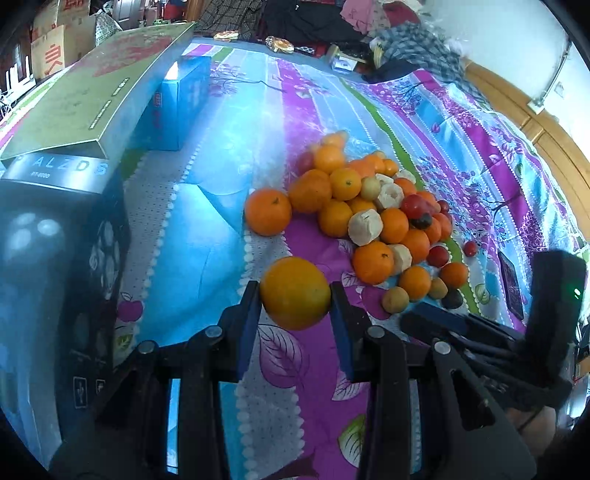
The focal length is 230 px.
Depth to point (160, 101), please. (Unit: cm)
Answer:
16.4 centimeters
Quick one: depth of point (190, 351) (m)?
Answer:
0.065 meters
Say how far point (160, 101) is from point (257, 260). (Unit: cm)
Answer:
18.0 centimeters
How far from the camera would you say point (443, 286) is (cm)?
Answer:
21.0 centimeters
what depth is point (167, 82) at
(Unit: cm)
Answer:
15.2 centimeters
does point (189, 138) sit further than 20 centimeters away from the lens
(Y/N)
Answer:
Y
